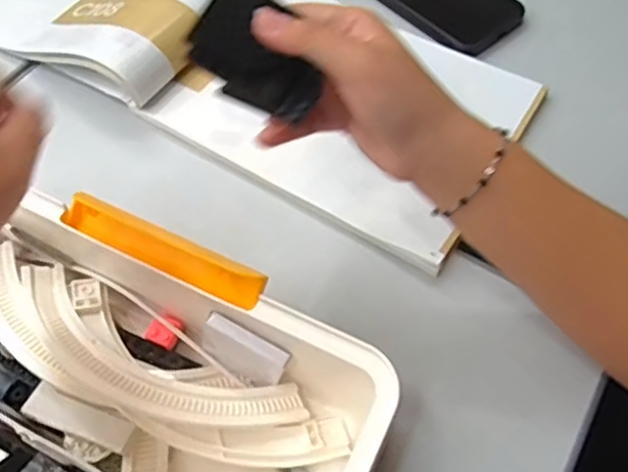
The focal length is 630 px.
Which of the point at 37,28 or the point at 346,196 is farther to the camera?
the point at 37,28

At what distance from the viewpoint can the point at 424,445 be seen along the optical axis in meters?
0.376

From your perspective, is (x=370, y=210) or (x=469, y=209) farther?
(x=370, y=210)

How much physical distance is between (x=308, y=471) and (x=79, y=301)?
164 millimetres

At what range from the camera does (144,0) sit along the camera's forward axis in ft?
1.672

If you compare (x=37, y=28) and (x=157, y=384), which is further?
(x=37, y=28)

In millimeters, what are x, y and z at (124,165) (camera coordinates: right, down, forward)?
(-147, -55, 488)

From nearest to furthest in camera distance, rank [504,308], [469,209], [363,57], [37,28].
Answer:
[363,57] < [469,209] < [504,308] < [37,28]

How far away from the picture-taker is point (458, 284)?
1.344ft

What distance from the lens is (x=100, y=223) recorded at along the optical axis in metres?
0.364

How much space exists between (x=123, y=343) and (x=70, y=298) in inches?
1.69

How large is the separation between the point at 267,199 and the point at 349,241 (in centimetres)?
7.0

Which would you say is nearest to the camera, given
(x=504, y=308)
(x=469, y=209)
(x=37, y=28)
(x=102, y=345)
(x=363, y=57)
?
(x=363, y=57)

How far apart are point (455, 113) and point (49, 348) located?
25.0cm

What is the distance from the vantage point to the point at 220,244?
46.0 cm

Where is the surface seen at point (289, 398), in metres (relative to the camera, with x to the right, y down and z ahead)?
(-0.013, 0.090, 0.358)

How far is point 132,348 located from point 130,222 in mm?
75

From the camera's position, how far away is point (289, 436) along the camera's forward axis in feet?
1.141

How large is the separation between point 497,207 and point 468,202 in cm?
1.4

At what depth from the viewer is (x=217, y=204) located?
18.41 inches

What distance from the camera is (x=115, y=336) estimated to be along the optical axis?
0.369 meters

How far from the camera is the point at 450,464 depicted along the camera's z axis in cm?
37.0

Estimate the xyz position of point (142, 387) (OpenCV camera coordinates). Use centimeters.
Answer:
(-9.1, 8.0, 34.3)
